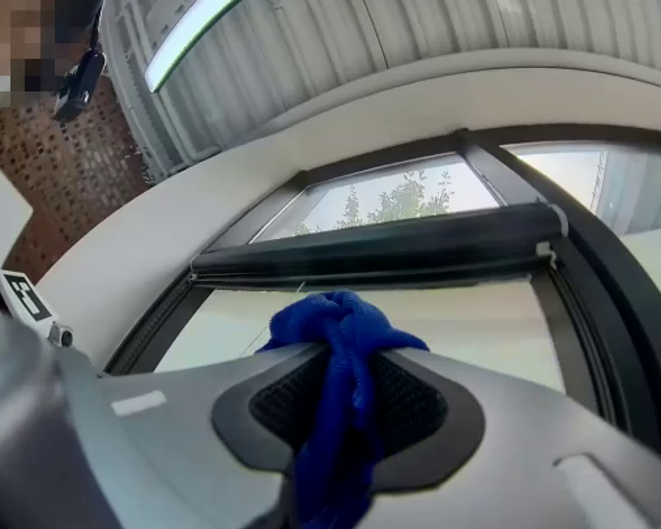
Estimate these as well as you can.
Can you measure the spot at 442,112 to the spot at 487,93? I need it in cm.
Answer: 25.6 cm
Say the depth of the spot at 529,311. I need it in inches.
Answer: 7.5 in
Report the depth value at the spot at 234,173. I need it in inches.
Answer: 31.1 in
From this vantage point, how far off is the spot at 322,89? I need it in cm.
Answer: 99.9 cm
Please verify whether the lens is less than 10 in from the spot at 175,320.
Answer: no
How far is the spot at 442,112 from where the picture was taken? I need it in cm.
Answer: 71.0 cm
